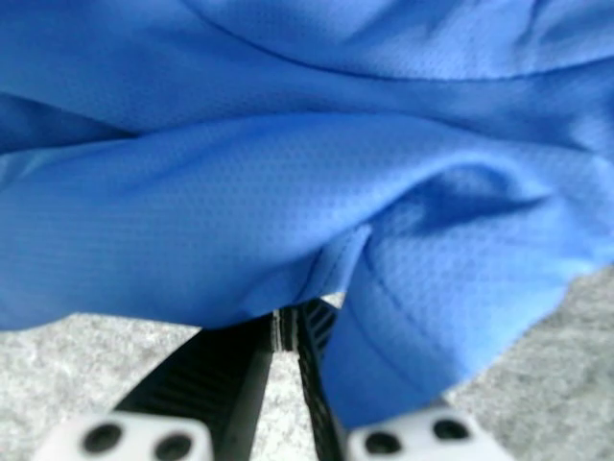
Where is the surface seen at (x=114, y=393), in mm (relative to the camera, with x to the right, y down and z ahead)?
(-57, 48, 129)

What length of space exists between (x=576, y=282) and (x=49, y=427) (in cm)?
15.9

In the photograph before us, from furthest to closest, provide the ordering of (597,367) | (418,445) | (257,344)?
(597,367) → (257,344) → (418,445)

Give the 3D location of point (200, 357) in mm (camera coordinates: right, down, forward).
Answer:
(-23, 27, 95)

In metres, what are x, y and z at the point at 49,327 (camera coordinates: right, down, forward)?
(-0.073, 0.027, 0.123)

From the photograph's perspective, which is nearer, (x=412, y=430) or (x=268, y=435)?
(x=412, y=430)

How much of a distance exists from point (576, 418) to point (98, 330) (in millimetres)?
143

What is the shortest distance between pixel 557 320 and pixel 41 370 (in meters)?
0.148

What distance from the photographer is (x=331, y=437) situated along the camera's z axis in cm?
7.8

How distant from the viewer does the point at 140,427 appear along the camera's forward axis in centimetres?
7.2

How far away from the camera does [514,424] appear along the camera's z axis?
0.429 ft

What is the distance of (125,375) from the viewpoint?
12.7 cm

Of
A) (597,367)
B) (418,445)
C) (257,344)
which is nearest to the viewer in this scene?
(418,445)

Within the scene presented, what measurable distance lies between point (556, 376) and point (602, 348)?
1.5cm

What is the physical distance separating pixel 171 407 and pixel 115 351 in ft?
0.174

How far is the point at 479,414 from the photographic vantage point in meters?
0.130

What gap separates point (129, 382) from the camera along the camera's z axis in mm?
128

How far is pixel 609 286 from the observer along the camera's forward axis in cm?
11.8

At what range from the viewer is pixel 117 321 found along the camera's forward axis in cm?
12.2

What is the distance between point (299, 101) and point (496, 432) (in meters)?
0.113

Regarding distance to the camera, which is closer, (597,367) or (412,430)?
(412,430)

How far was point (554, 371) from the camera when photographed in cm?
12.6

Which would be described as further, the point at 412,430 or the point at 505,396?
the point at 505,396
